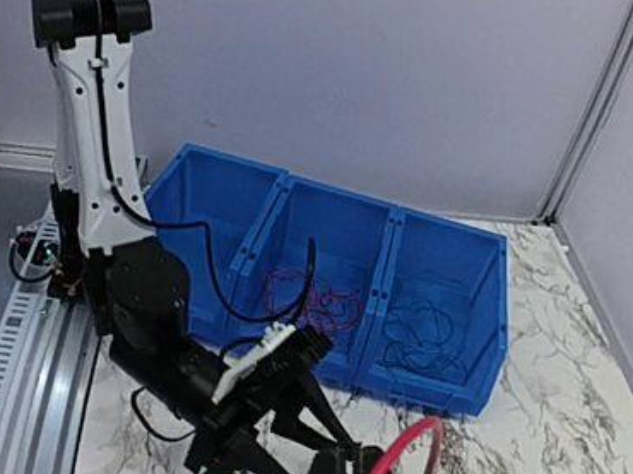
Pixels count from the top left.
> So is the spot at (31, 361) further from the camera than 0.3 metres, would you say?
Yes.
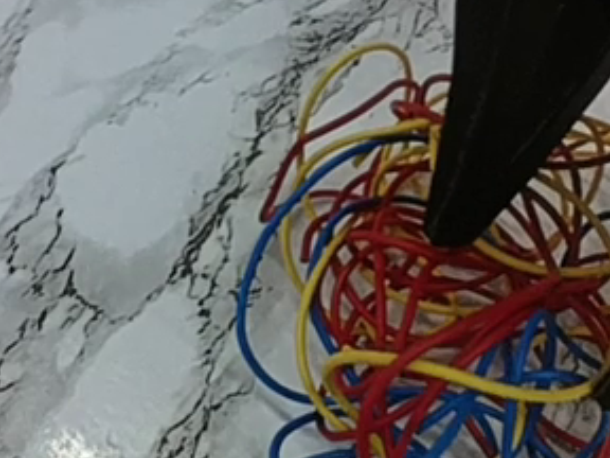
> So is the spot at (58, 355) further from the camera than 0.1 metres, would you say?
Yes.
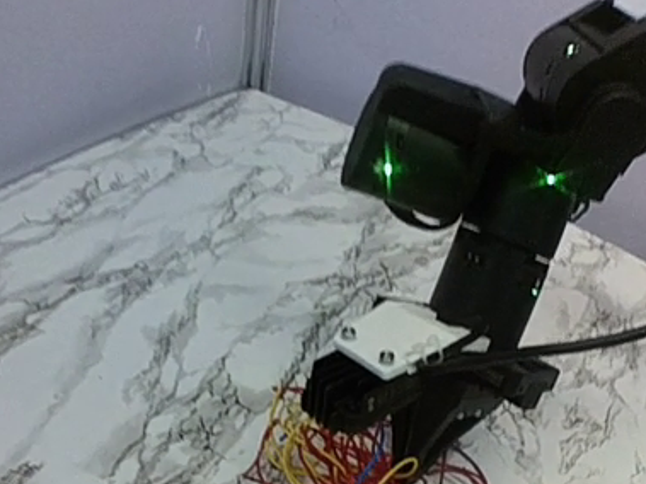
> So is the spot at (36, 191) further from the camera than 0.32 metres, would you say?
Yes.
